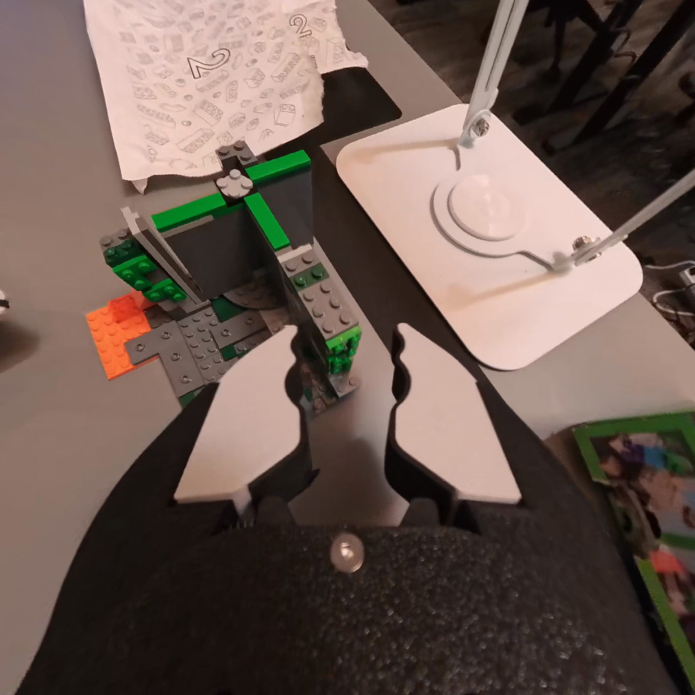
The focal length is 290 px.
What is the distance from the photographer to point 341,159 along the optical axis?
9.57 inches

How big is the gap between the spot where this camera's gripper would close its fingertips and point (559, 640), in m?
0.118

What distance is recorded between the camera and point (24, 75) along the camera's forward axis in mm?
256

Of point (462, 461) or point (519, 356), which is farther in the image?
point (519, 356)

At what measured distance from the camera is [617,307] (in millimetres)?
218

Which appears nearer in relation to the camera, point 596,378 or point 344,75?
point 596,378

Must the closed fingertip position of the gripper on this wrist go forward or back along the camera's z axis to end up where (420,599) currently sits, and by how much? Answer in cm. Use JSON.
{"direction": "back", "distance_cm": 10.0}

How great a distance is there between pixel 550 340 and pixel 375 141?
0.703 feet

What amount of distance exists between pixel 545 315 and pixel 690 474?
11.2cm

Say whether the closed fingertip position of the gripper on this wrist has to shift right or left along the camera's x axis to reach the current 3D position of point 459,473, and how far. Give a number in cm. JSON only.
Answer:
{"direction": "right", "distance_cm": 2.5}

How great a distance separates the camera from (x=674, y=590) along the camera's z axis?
0.448 ft

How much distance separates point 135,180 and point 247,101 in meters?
0.114

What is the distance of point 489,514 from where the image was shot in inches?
2.31

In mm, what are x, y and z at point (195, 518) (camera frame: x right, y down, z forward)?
(-30, 34, 58)

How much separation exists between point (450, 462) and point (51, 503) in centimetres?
20.8

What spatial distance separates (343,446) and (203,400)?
10.6 cm

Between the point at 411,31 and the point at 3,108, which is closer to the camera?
the point at 3,108

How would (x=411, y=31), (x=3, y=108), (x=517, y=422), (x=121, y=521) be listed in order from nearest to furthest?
(x=121, y=521) → (x=517, y=422) → (x=3, y=108) → (x=411, y=31)

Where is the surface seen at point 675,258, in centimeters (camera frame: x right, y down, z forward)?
(128.9, -34.9, 114.5)

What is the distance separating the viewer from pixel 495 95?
22.5 cm

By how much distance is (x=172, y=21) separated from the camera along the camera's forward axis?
28.6cm

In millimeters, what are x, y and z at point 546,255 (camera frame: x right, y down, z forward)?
(150, -70, 220)

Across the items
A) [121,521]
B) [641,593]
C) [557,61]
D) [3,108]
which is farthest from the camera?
[557,61]

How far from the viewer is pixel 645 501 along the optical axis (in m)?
0.148

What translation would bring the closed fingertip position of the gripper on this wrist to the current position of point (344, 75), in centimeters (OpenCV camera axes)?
(-0.3, -25.6, 14.0)

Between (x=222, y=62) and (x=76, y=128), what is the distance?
0.446ft

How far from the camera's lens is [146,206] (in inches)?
8.67
